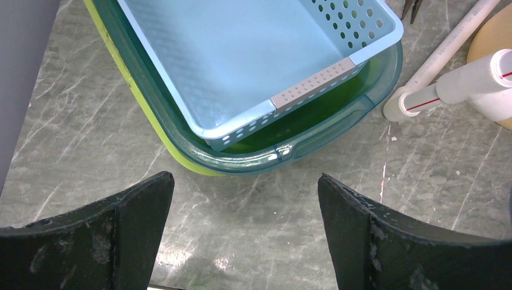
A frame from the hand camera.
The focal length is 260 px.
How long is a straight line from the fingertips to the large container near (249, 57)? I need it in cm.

20.4cm

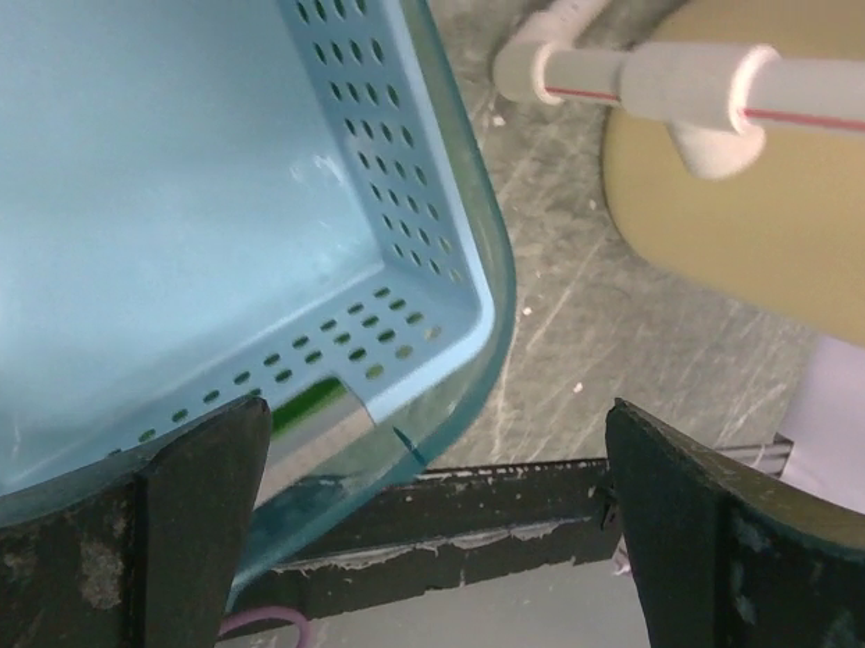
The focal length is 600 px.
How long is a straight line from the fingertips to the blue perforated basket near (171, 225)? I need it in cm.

16.0cm

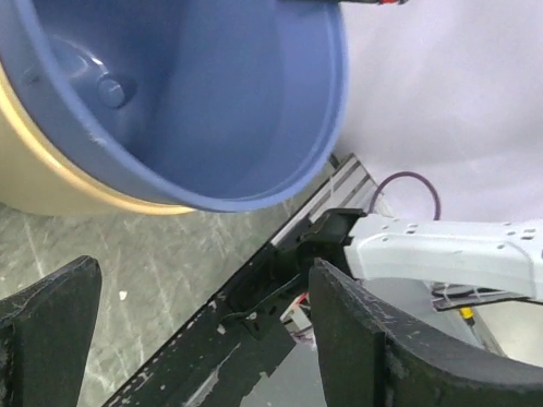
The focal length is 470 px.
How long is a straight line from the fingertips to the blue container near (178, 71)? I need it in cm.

32.1cm

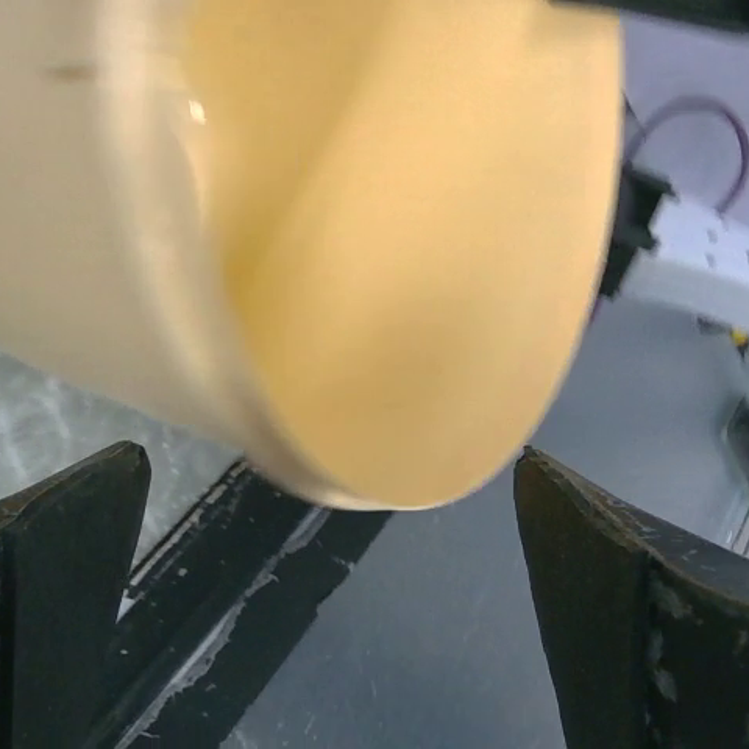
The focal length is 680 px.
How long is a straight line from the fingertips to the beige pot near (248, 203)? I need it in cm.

22.8cm

